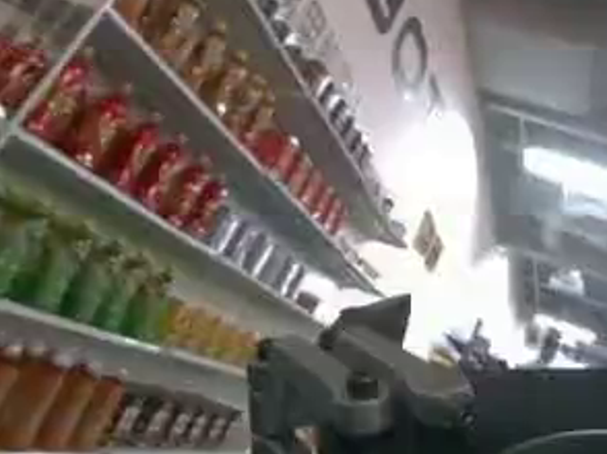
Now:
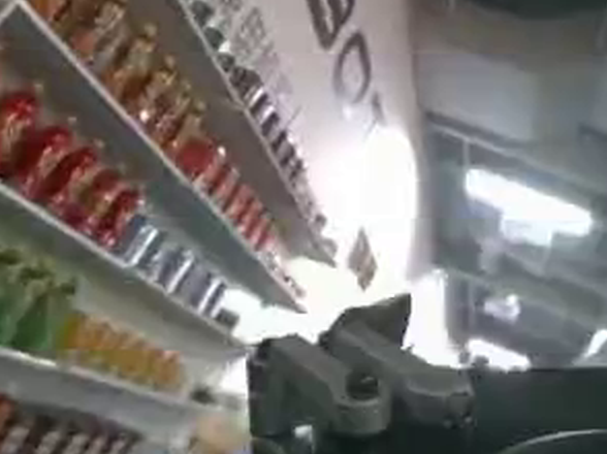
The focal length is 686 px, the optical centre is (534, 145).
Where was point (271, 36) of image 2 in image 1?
[331, 24]
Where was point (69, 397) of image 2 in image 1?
[173, 378]
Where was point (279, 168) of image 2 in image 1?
[348, 154]
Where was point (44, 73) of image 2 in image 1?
[132, 75]
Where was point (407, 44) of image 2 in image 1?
[460, 25]
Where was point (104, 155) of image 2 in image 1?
[188, 149]
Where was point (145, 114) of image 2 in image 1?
[222, 108]
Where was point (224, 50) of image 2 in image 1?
[290, 41]
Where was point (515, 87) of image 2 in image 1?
[570, 61]
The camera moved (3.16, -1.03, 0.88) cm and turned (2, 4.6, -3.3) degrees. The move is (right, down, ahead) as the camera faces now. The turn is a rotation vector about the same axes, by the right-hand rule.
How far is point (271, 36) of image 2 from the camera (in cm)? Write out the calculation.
Match in image 1: (331, 24)
Lens distortion: small
With the camera's turn undone = (331, 24) rotated by (-2, -4.6, 3.3) degrees = (278, 32)
Shift in x = 278 - 271 = 7 px, too small to triangulate
Estimated depth ≈ 302.3 cm
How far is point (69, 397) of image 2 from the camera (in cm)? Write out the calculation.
Match in image 1: (173, 378)
Lens distortion: too large to triangulate
Estimated depth ≈ 233.5 cm
